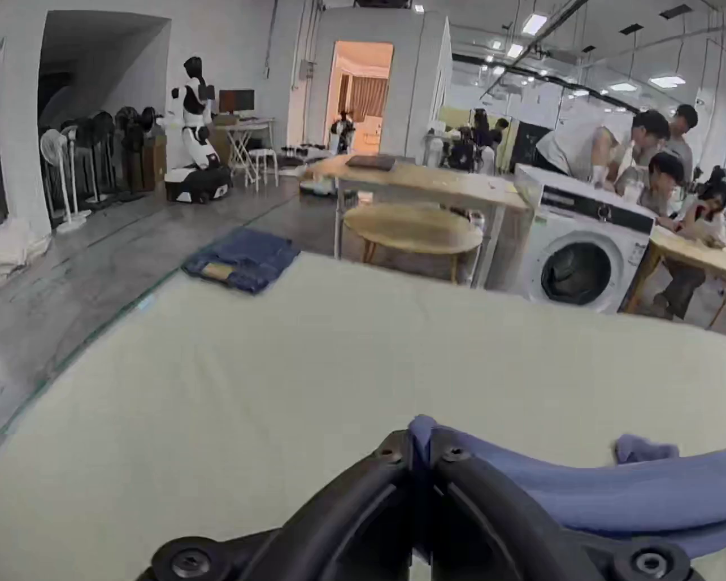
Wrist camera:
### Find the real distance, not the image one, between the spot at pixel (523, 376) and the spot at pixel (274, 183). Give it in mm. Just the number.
4025

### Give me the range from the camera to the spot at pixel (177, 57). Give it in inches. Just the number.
124

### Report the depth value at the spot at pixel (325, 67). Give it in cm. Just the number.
505

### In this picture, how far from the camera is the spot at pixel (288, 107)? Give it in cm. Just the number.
495

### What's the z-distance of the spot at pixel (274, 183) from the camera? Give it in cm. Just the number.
396

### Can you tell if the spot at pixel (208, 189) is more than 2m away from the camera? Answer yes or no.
yes

